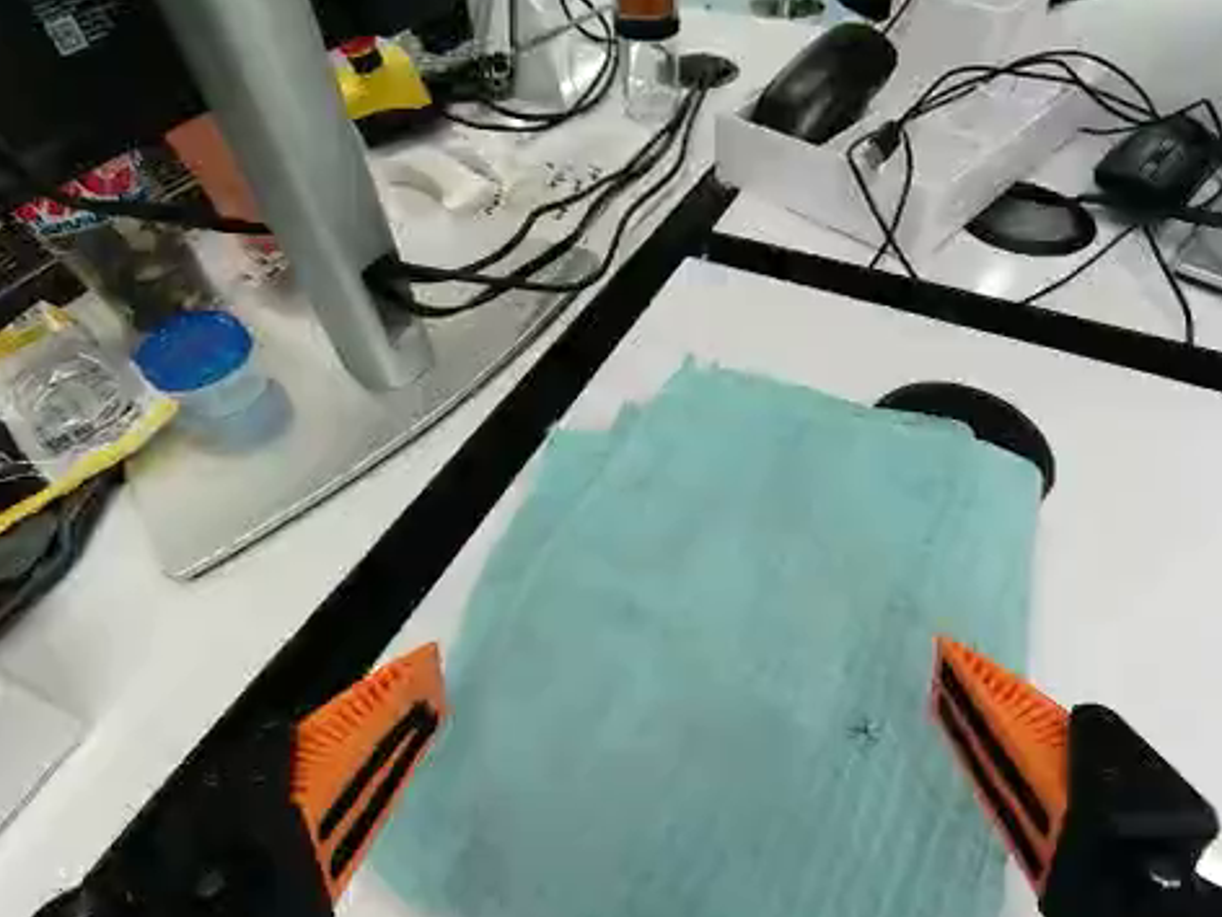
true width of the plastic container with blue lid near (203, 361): 4.8 cm
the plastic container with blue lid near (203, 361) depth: 34.5 cm
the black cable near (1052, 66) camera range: 41.3 cm
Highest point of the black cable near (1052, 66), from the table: 7.4 cm
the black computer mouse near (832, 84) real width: 5.6 cm
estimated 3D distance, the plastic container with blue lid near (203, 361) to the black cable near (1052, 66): 57.1 cm
